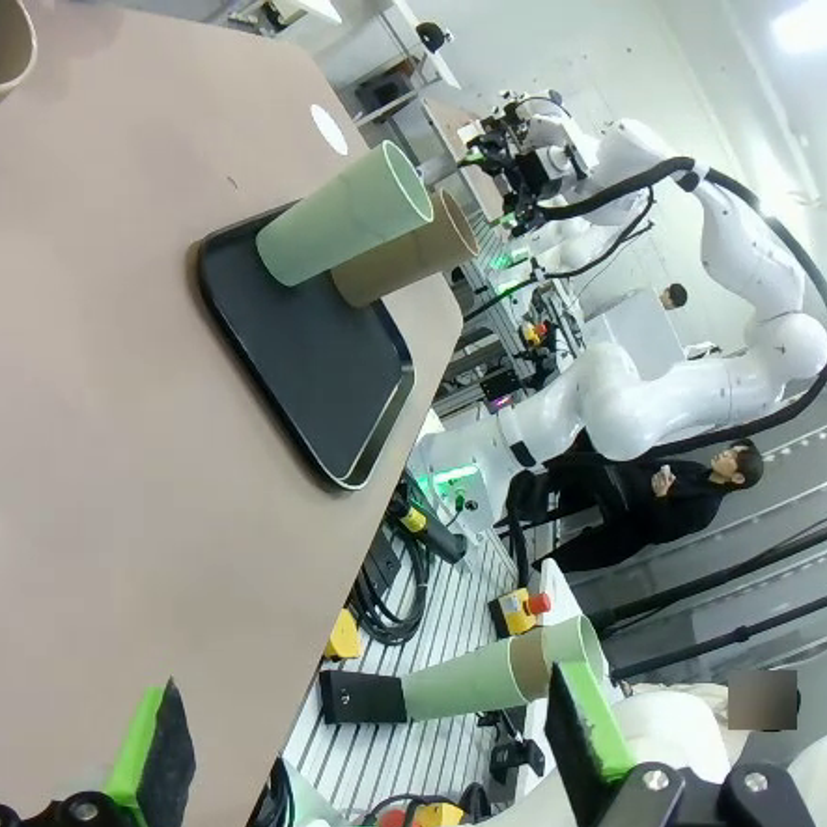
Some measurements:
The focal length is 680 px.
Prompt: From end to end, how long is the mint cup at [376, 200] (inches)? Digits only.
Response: 6.7

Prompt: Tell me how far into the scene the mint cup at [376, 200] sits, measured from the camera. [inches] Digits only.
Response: 21.8

